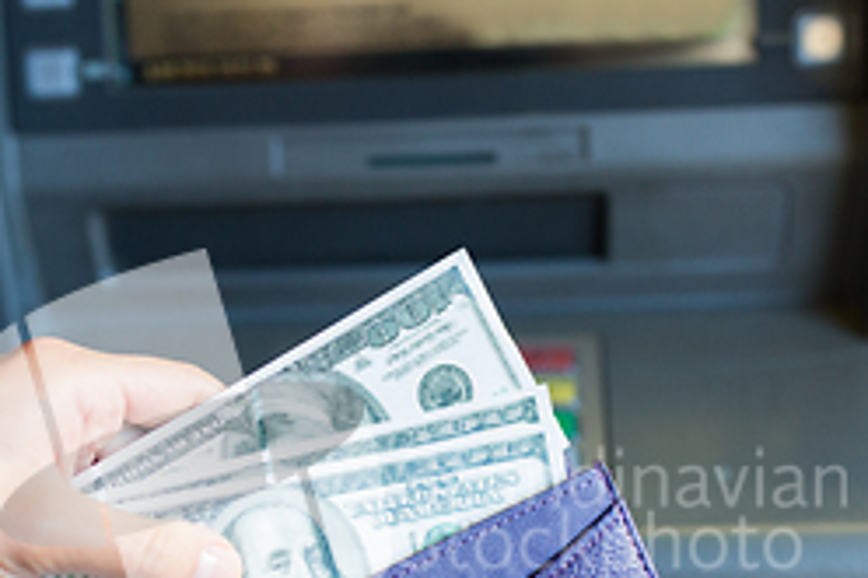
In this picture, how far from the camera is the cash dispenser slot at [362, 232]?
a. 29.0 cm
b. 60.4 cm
b
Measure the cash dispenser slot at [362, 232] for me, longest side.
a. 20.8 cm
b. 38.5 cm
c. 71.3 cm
a
